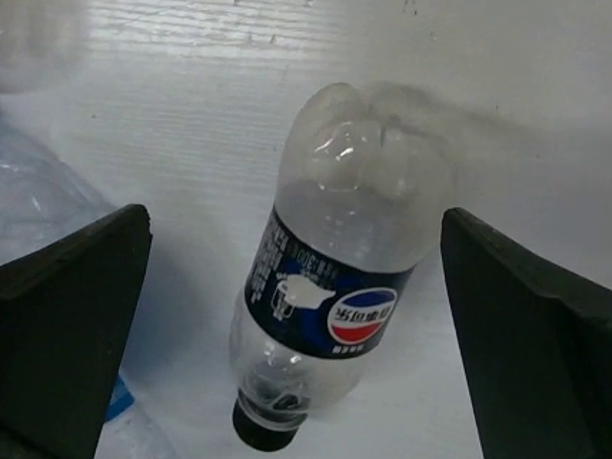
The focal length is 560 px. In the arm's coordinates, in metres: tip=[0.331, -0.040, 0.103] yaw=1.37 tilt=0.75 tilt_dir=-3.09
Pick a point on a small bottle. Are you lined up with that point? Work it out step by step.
Small bottle: at (366, 179)
Going straight down, the gripper lands at: (320, 193)
Gap right in the image: about 0.014 m
Gap up in the image: about 0.005 m
Image right, in the arm's axes = (cos(yaw), sin(yaw)) = (cos(1.37), sin(1.37)) = (0.199, 0.980)
Image up, in the arm's axes = (-sin(yaw), cos(yaw)) = (-0.980, 0.199)
Move = gap right * image right + gap up * image up = 0.014 * (0.199, 0.980) + 0.005 * (-0.980, 0.199) = (-0.002, 0.015) m
Target = tip + move = (0.331, -0.040) + (-0.002, 0.015) = (0.329, -0.025) m
Distance to move = sqrt((-0.002)^2 + 0.015^2) = 0.015 m
Lined up (within 0.02 m)? 0.015 < 0.02, so yes
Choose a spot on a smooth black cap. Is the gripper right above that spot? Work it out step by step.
Smooth black cap: at (255, 436)
Going straight down, the gripper lands at: (320, 193)
Gap right in the image: about -0.034 m
Gap up in the image: about -0.110 m
Image right, in the arm's axes = (cos(yaw), sin(yaw)) = (cos(1.37), sin(1.37)) = (0.199, 0.980)
Image up, in the arm's axes = (-sin(yaw), cos(yaw)) = (-0.980, 0.199)
Move = gap right * image right + gap up * image up = -0.034 * (0.199, 0.980) + (-0.110) * (-0.980, 0.199) = (0.101, -0.055) m
Target = tip + move = (0.331, -0.040) + (0.101, -0.055) = (0.432, -0.095) m
Distance to move = sqrt(0.101^2 + (-0.055)^2) = 0.115 m
Lined up (within 0.02 m)? 0.115 >= 0.02, so no
